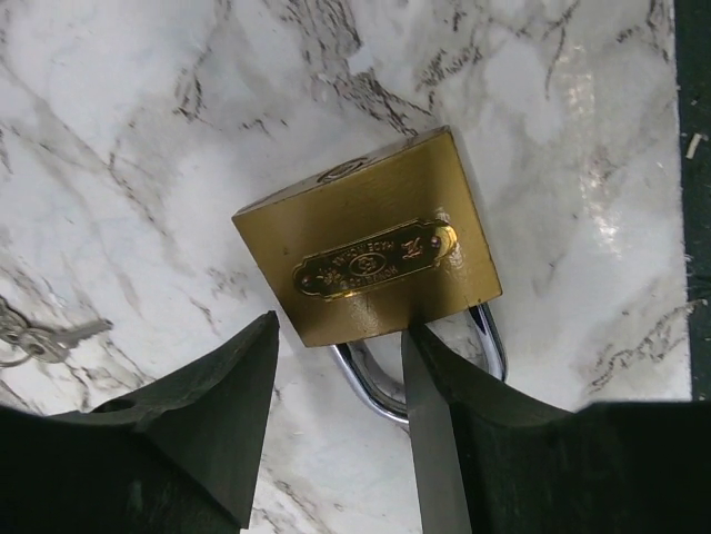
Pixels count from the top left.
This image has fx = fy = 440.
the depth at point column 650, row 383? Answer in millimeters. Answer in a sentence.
The distance between the lens and point column 650, row 383 is 149 millimeters.

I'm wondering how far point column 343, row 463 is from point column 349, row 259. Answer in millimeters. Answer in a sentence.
Between point column 349, row 259 and point column 343, row 463, the distance is 113 millimeters.

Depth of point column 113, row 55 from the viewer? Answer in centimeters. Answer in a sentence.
Point column 113, row 55 sits 12.2 centimeters from the camera.

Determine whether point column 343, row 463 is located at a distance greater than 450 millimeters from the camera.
no

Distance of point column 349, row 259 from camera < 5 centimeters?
no

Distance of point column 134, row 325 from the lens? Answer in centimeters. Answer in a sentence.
From where the picture was taken, point column 134, row 325 is about 17.0 centimeters away.

